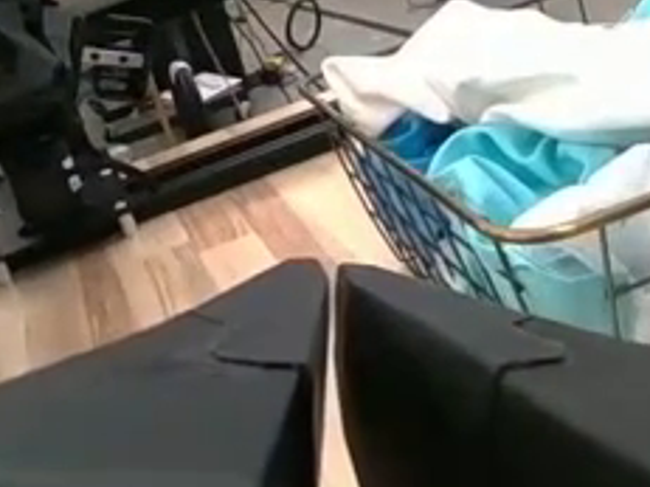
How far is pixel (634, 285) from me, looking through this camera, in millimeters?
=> 308 mm
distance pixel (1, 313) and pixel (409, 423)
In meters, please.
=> 0.626 m
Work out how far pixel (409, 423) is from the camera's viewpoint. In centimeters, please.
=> 7.8 cm
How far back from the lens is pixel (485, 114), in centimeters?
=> 37.9 cm
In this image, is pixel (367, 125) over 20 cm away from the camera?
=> yes
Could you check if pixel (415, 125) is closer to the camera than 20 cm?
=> no
